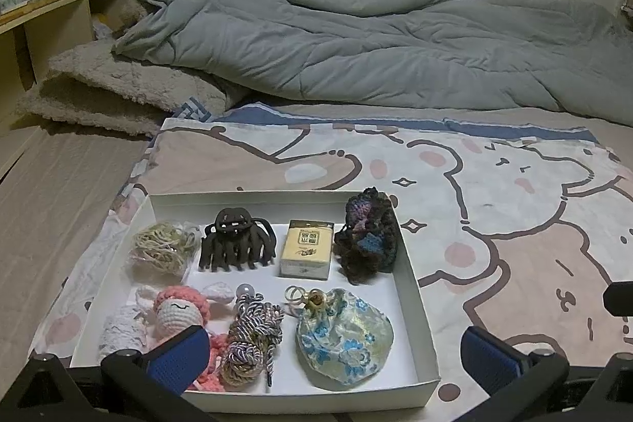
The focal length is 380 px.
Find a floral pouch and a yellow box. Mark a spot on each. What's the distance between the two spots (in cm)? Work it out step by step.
Floral pouch: pixel (342, 341), depth ≈ 32.8 cm
Yellow box: pixel (308, 249), depth ≈ 42.2 cm
Difference across the image ≈ 8.6 cm
Depth difference = 42.2 - 32.8 = 9.4 cm
Distance = √(difference across the image² + depth difference²) = √(8.6² + 9.4²) = 12.7 cm
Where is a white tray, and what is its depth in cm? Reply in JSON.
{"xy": [413, 294], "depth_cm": 37.1}
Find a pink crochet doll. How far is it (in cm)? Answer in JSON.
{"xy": [180, 312], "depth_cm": 31.8}
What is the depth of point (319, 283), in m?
0.421
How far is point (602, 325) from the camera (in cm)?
37.6
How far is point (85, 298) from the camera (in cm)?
35.3
